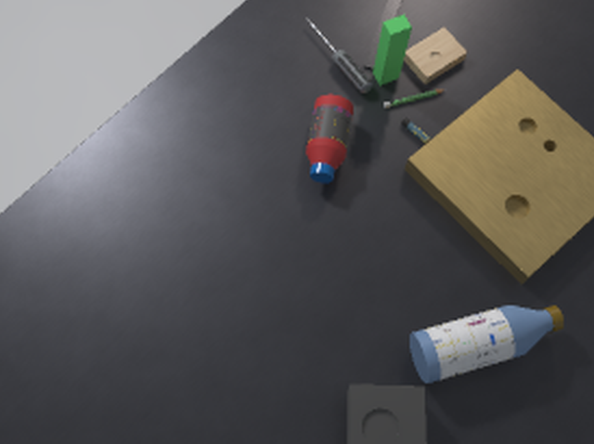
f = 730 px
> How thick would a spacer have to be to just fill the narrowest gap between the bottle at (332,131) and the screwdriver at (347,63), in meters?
0.040
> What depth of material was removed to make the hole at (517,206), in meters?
0.014
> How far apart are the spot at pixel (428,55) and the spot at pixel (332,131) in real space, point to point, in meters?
0.200
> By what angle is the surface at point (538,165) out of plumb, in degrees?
90
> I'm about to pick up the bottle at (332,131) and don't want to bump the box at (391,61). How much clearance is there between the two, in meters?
0.067
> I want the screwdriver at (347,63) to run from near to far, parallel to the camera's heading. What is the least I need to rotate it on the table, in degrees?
39
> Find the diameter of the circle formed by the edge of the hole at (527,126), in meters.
0.025
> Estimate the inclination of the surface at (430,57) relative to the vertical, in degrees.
89
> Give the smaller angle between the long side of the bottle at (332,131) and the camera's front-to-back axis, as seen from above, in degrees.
7
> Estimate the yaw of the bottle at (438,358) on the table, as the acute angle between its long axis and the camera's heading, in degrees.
71
